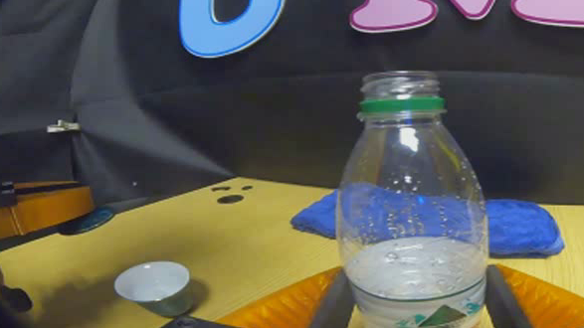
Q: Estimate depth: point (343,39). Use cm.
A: 41.7 cm.
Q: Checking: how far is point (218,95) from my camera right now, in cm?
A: 64.0 cm.
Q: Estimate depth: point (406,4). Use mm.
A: 334 mm.
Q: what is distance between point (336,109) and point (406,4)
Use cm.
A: 22.0 cm.
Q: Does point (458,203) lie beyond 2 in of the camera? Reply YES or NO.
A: YES.
